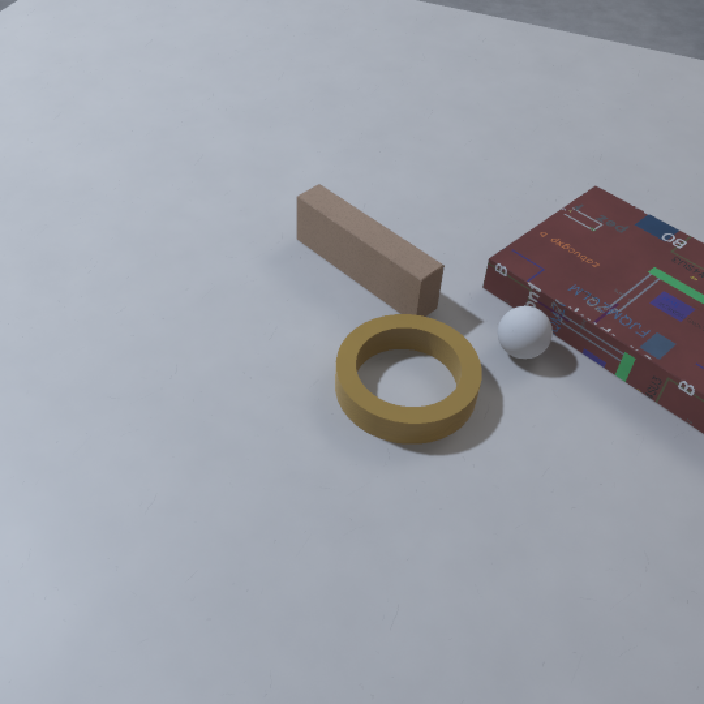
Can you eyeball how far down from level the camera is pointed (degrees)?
48 deg.
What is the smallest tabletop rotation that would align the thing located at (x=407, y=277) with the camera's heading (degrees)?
47 deg.
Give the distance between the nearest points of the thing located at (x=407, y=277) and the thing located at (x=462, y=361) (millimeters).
13mm.
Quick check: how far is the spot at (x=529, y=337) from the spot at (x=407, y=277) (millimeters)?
101mm.
